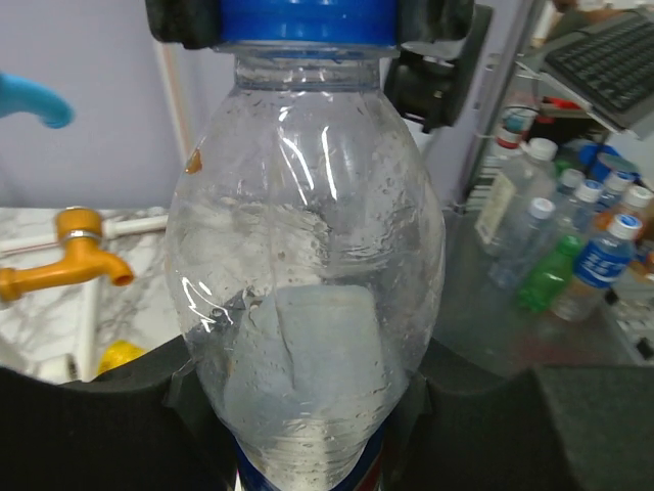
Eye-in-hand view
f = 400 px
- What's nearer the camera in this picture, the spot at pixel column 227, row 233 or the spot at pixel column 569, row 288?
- The spot at pixel column 227, row 233.
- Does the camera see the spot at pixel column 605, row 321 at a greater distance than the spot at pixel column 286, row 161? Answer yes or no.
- Yes.
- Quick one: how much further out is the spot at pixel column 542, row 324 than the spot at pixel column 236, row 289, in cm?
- 61.2 centimetres.
